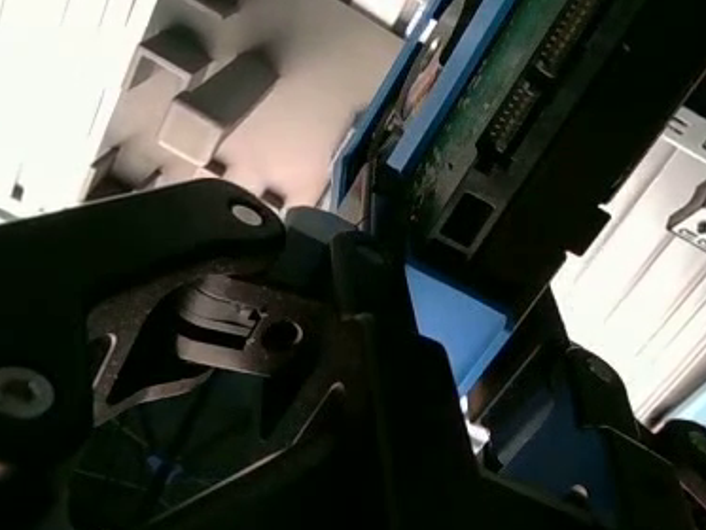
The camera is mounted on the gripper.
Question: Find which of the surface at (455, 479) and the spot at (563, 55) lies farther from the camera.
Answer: spot at (563, 55)

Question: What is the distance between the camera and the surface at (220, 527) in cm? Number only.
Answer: 7.1

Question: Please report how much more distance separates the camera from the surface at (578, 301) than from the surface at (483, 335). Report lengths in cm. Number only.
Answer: 43.1

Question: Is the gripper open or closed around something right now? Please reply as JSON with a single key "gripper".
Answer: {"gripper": "closed around something"}

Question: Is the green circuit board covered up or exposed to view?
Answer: Partly exposed

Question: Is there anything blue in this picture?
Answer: Yes, there is a bright blue part near the middle of the picture.

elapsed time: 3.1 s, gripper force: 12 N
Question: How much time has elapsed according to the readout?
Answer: 3.1 s

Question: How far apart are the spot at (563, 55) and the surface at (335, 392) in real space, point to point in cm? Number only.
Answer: 7.0

